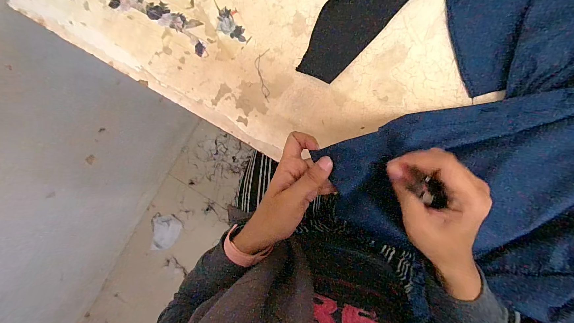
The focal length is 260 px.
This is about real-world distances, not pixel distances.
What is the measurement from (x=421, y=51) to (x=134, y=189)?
3.715ft

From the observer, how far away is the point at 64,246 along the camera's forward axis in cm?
93.1

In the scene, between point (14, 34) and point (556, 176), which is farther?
point (14, 34)

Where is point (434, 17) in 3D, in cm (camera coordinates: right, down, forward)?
(20.9, -20.4, 36.7)

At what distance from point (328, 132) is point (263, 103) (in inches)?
4.16

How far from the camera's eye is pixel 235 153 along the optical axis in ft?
3.770

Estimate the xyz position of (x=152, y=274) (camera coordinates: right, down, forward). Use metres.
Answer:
(-0.709, 0.591, 1.359)

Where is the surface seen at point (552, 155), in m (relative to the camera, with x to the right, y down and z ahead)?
(0.302, -0.007, 0.294)

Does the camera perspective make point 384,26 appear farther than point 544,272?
Yes

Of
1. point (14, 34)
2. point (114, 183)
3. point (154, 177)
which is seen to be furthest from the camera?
point (154, 177)

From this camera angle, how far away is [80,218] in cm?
93.2

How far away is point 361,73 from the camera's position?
0.373 metres

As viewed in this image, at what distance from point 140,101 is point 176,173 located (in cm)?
37.6

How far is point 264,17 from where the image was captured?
1.294 feet

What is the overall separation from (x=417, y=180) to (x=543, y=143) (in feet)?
0.679

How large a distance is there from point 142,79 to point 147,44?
5.7 cm

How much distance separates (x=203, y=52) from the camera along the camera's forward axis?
0.400 meters

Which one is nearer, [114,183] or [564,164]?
[564,164]

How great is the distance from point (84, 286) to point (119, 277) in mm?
148

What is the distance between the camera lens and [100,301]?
3.903 ft

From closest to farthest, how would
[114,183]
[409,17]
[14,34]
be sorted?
[409,17], [14,34], [114,183]

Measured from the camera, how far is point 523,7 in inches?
13.33

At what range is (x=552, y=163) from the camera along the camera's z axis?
11.49 inches
